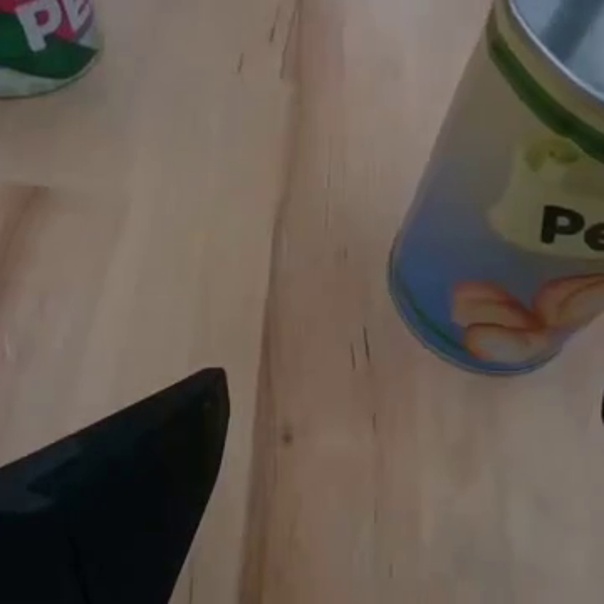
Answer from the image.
end effector centering move for the can at column 0, row 49 - Left 13 cm; up 7 cm
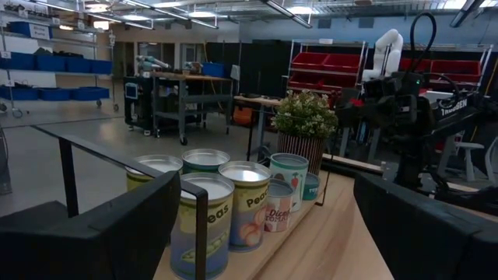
end effector centering move for the shelf board at column 246, row 263 - Left 2 cm; down 19 cm
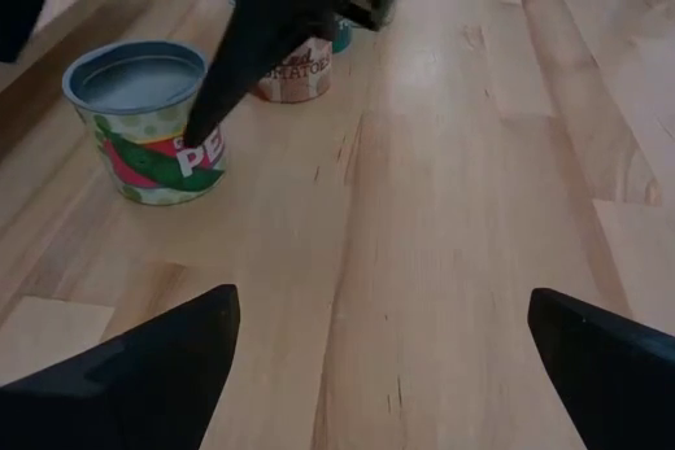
end effector centering move for the can at column 133, row 82 - Left 12 cm; up 6 cm
